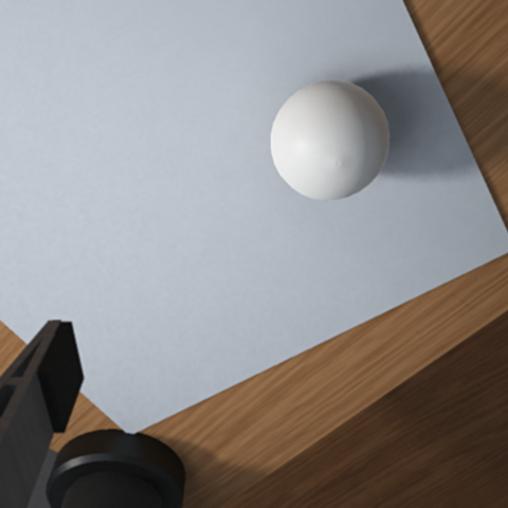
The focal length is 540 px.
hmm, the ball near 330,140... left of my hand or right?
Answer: Right.
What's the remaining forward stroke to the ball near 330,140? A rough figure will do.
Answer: Approximately 10 centimetres.
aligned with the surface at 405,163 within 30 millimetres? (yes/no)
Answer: No.
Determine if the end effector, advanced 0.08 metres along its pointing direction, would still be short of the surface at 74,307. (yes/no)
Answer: Yes.
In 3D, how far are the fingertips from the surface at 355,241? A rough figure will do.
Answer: Approximately 16 centimetres.
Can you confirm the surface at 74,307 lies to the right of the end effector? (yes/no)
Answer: No.
